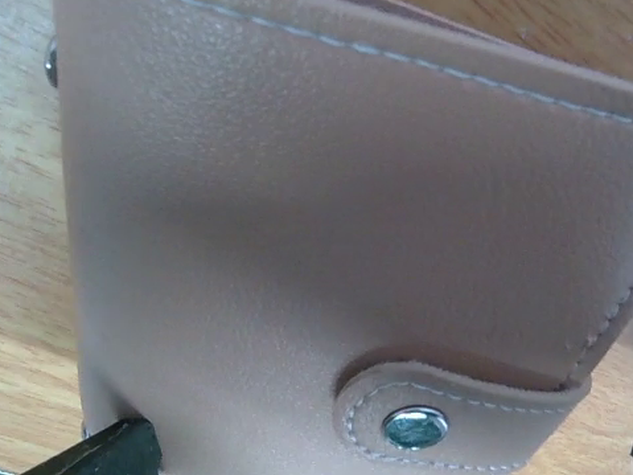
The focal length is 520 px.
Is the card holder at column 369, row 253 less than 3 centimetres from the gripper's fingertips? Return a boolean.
false

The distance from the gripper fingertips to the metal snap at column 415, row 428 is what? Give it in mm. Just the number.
18

